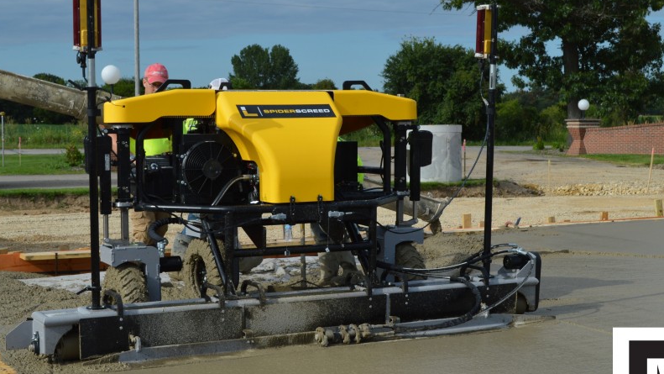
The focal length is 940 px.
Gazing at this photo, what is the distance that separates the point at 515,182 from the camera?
2363cm

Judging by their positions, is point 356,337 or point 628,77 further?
point 628,77

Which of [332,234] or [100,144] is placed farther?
[332,234]

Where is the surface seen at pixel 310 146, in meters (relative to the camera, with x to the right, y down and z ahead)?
(-0.15, -0.28, 6.42)

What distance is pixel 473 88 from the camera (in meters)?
56.7

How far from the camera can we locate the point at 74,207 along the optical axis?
18.3 m

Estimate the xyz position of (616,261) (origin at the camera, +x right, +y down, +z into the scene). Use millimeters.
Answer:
(3190, 837, 10413)

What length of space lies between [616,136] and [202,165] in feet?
118

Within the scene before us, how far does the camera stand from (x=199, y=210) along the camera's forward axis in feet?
21.1

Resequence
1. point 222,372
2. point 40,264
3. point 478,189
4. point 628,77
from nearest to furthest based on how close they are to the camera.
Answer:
point 222,372 → point 40,264 → point 478,189 → point 628,77

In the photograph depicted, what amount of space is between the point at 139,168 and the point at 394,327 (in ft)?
7.09

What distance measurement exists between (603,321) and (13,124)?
155 ft

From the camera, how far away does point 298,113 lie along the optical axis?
21.4ft

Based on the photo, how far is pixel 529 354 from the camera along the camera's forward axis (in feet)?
20.8

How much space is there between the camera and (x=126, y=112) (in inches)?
256

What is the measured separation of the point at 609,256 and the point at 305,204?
18.2ft

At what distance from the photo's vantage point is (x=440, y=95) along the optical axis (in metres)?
58.5

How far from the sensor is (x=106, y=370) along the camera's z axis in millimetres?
5879

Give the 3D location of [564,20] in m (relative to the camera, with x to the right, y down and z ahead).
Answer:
(9.79, -6.99, 39.33)

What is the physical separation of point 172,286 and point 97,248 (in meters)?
3.08

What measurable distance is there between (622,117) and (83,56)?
42139 millimetres

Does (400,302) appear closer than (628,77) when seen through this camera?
Yes

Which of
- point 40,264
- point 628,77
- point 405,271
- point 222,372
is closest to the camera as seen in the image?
point 222,372
